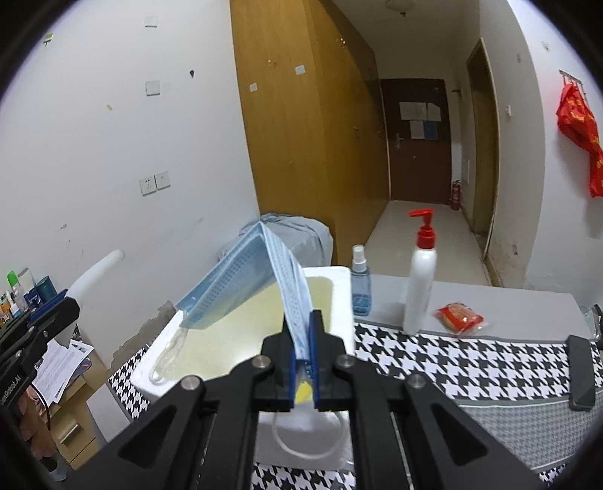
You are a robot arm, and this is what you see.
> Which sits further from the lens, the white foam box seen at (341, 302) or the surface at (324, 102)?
The surface at (324, 102).
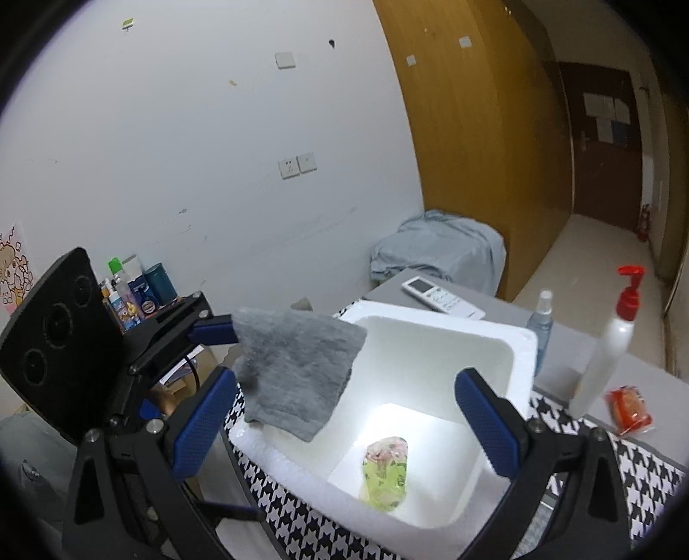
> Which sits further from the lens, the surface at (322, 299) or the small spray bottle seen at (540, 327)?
The surface at (322, 299).
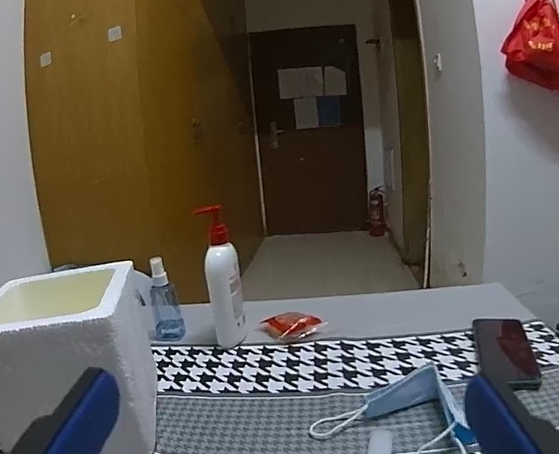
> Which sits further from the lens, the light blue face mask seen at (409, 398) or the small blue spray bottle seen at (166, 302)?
The small blue spray bottle.
